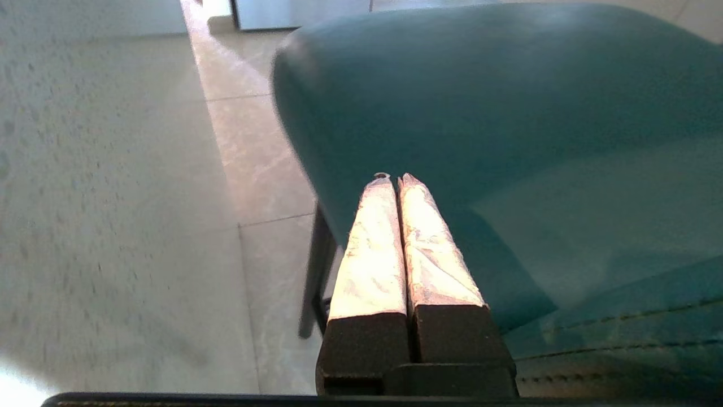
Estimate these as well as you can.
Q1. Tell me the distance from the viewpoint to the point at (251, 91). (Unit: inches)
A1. 54.7 in

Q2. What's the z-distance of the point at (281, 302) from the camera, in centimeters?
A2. 79.8 cm

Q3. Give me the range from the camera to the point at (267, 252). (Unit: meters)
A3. 0.883 m

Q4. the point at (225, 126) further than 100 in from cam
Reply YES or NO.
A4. NO

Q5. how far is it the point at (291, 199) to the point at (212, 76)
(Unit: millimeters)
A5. 757 mm

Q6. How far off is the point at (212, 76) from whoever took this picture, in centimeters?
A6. 143.6 cm

